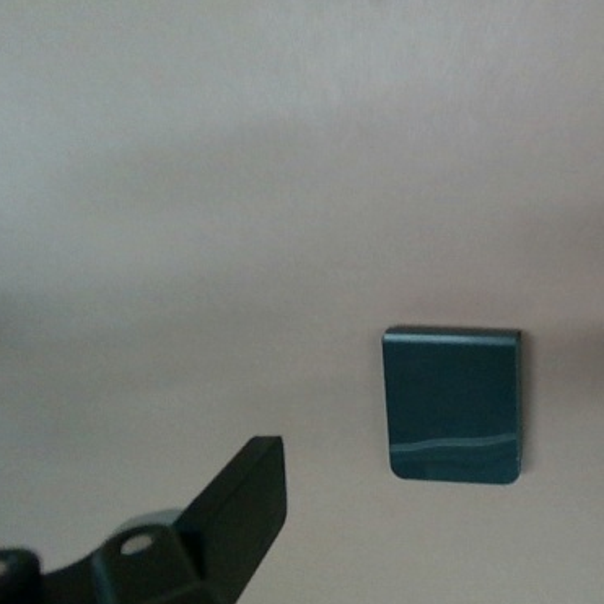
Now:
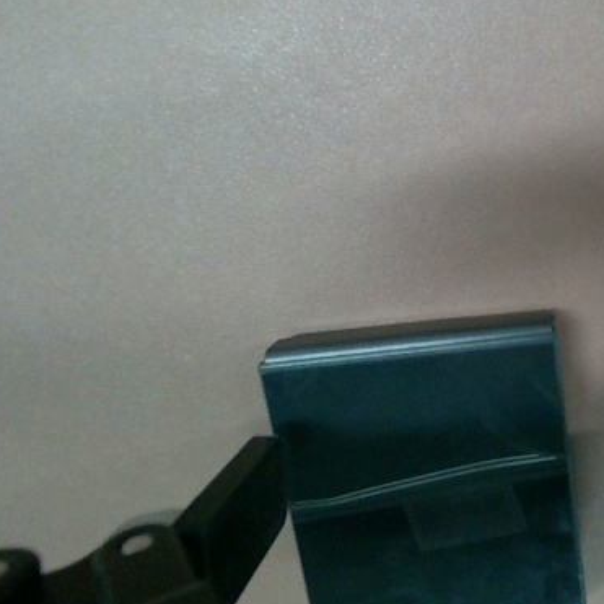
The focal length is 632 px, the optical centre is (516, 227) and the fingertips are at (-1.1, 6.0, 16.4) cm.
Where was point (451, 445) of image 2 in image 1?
[461, 416]
